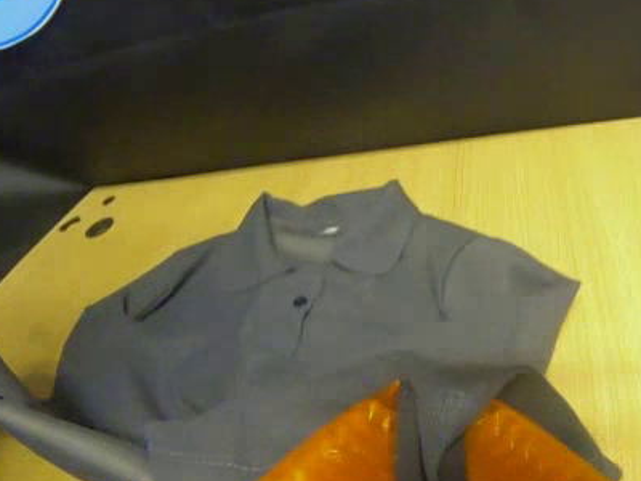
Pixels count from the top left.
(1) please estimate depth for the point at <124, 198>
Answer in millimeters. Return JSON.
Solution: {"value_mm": 847}
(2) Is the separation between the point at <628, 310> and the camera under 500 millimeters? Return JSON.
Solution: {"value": true}
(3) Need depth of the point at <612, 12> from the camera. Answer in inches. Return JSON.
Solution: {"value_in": 16.4}
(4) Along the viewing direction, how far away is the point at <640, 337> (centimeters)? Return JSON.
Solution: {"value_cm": 31.3}
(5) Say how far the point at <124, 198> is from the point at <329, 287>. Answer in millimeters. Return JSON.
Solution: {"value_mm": 515}
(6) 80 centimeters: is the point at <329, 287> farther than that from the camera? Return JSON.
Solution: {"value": false}
